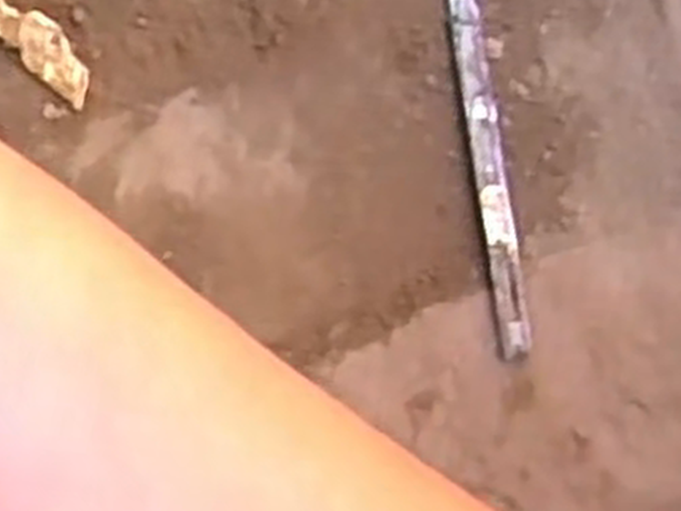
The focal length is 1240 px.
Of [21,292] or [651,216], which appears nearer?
[21,292]

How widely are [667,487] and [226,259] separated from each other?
0.190 metres

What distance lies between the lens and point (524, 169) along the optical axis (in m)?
0.457

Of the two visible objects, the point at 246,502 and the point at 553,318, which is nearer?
the point at 246,502

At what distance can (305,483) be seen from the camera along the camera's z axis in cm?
18.2

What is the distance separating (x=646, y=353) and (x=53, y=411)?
0.332 m

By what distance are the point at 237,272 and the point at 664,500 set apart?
7.31 inches

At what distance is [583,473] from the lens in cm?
47.5

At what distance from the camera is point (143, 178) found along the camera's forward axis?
18.14 inches

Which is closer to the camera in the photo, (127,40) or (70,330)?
(70,330)

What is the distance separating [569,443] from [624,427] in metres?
0.022

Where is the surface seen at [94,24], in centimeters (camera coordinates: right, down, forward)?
(-8.9, -8.3, 44.9)

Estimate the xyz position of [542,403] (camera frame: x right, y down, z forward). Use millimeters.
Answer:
(77, 56, 470)

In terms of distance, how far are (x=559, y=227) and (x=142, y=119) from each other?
0.523 feet

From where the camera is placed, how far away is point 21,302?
170 mm

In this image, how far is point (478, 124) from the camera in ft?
1.478

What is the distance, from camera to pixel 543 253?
463 mm

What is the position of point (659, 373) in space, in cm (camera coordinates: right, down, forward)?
(12.1, 4.5, 46.6)

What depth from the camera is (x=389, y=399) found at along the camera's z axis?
47.5cm

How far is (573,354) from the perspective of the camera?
0.467 metres

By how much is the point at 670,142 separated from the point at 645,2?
0.052 m
